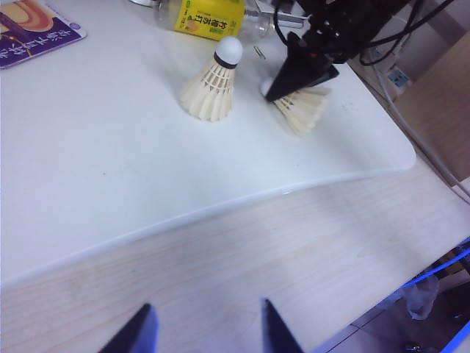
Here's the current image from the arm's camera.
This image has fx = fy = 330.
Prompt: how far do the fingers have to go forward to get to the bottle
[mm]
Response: 410 mm.

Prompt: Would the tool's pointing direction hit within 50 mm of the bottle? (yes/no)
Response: No.

